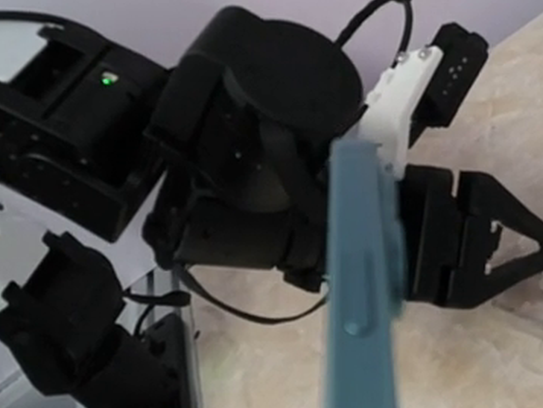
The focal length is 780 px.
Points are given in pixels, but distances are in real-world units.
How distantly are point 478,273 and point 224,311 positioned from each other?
0.297 metres

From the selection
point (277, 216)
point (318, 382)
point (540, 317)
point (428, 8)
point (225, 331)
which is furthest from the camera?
point (428, 8)

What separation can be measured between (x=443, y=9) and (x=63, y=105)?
1.536 ft

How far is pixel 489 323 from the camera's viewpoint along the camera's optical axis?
1.391 ft

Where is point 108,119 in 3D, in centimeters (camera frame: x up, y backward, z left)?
(3.7, -33.6, 7.1)

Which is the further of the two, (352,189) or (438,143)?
(438,143)

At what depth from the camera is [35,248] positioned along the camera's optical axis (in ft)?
1.624

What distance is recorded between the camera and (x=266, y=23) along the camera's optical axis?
31.2 centimetres

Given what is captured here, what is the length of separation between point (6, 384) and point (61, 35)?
1.729 ft

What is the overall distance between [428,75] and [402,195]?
61 millimetres

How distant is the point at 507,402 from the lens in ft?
1.221

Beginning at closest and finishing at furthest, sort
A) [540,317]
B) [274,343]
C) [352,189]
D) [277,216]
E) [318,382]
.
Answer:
[352,189]
[277,216]
[540,317]
[318,382]
[274,343]

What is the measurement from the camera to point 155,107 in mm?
354

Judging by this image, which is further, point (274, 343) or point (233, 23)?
point (274, 343)

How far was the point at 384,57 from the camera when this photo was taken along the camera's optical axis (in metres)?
0.722

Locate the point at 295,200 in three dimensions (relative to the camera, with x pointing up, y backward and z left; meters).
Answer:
(0.002, -0.315, -0.010)

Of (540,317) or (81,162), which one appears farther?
(540,317)

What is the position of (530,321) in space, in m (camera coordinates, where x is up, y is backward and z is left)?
(-0.064, -0.403, -0.140)

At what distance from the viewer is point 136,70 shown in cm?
35.9

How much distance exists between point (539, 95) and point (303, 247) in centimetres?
30.1

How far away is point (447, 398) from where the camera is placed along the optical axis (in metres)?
0.401

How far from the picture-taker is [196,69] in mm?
304

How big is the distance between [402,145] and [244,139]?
0.094 m
